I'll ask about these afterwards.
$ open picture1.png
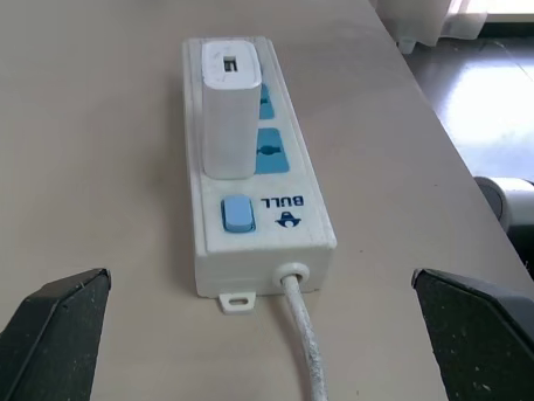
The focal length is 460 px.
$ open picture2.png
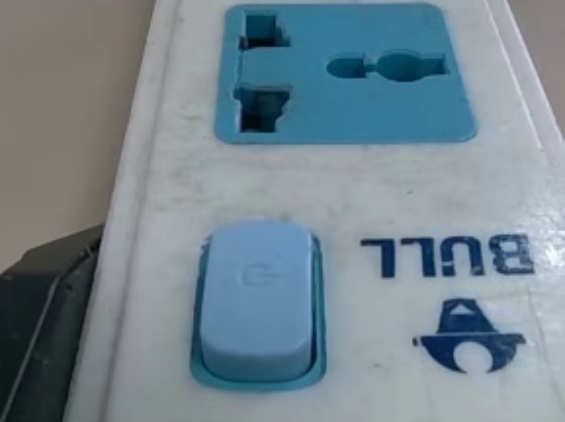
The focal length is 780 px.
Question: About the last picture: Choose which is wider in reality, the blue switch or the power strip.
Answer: The power strip.

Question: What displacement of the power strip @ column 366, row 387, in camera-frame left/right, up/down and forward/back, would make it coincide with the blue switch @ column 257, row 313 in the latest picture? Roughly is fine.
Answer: Left: 0.01 metres, up: 0.01 metres, forward: 0.00 metres.

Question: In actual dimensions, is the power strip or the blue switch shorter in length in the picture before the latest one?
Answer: The blue switch.

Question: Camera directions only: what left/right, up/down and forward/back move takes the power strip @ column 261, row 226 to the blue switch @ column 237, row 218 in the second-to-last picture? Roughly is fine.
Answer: Left: 0.01 metres, up: 0.00 metres, back: 0.00 metres.

